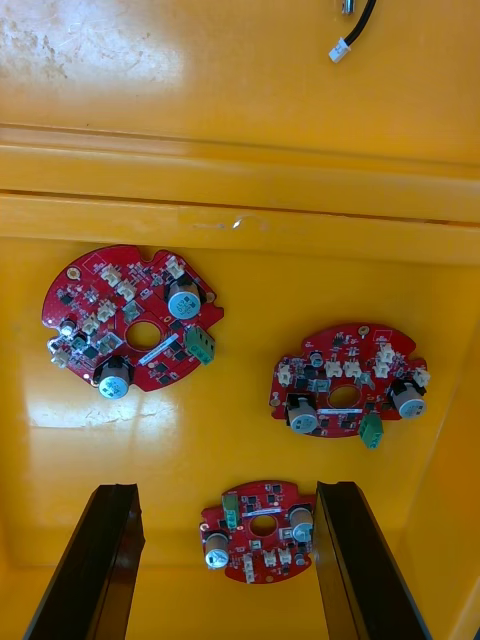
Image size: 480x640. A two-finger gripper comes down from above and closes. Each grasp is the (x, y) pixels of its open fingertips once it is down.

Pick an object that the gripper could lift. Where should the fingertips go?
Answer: [[376, 301], [398, 423]]

